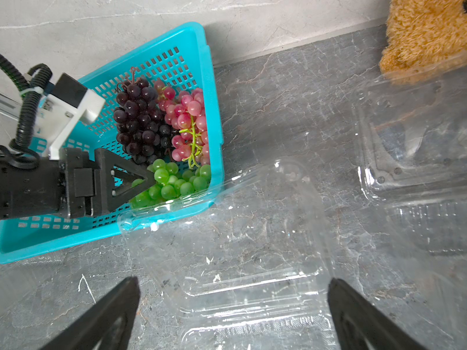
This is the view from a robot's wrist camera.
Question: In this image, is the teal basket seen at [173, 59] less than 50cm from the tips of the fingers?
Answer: yes

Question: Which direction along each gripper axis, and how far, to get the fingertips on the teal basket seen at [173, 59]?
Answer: 10.2cm to the left, 10.3cm up, 29.2cm forward

